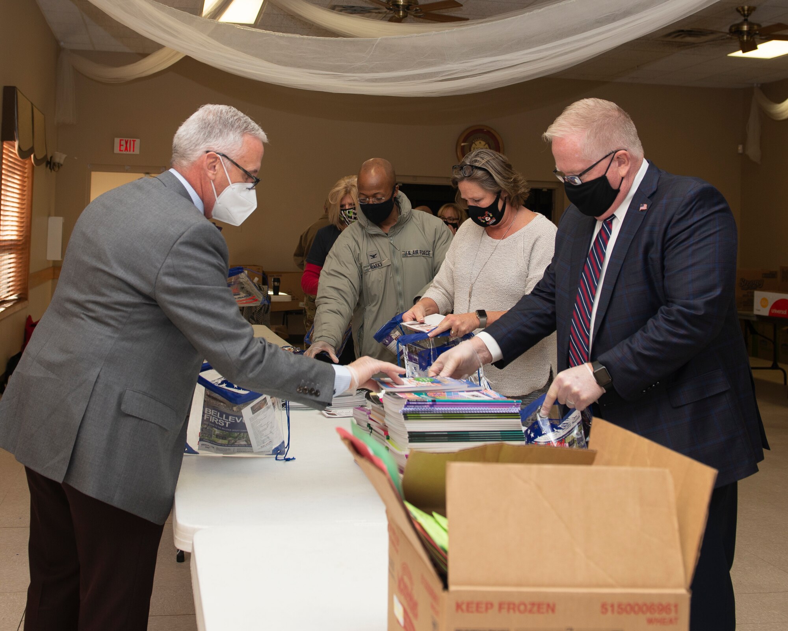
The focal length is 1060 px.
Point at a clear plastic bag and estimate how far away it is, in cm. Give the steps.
Position in the image: (552, 426)
Edge pixels: (520, 417), (584, 437)
Size in the image = sqrt((584 - 520)^2 + (437 - 417)^2) = 67 px
Actual size: about 17.2 cm
Depth = focal length * actual size / size in the image = 1060 * 17.2 / 67 = 272.1 cm
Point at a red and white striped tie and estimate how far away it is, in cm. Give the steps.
Position in the image: (588, 296)
Edge pixels: (572, 366), (610, 216)
Size in the image = sqrt((610 - 572)^2 + (366 - 216)^2) = 155 px
Actual size: about 43.0 cm
Depth = focal length * actual size / size in the image = 1060 * 43.0 / 155 = 294.1 cm
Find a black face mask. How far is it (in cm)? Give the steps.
Position in the image: (593, 194)
Edge pixels: (571, 202), (623, 180)
Size in the image = sqrt((623 - 571)^2 + (202 - 180)^2) = 56 px
Actual size: about 15.4 cm
Depth = focal length * actual size / size in the image = 1060 * 15.4 / 56 = 291.5 cm
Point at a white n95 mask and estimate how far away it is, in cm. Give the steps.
Position in the image: (234, 201)
Edge pixels: (220, 156), (232, 224)
Size in the image = sqrt((232 - 220)^2 + (224 - 156)^2) = 69 px
Actual size: about 19.1 cm
Depth = focal length * actual size / size in the image = 1060 * 19.1 / 69 = 293.4 cm
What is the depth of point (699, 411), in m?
2.73
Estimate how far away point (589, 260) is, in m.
2.98
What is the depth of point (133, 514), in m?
2.63
